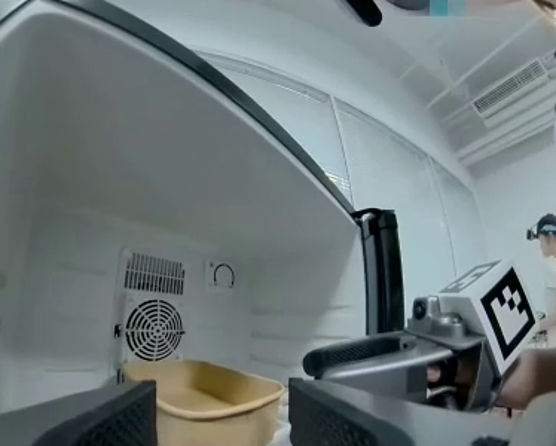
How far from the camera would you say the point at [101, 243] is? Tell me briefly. The distance from the camera to the point at [101, 243] is 0.22 meters.
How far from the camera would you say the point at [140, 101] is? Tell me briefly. The distance from the camera to the point at [140, 101] is 0.12 meters.
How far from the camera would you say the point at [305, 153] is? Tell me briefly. The distance from the camera to the point at [305, 153] is 0.22 meters.
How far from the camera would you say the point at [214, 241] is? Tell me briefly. The distance from the camera to the point at [214, 241] is 0.33 meters.
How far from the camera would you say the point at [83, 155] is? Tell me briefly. The distance from the camera to the point at [83, 155] is 0.13 meters.
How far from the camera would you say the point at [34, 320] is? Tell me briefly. The distance from the camera to the point at [34, 320] is 0.13 meters.
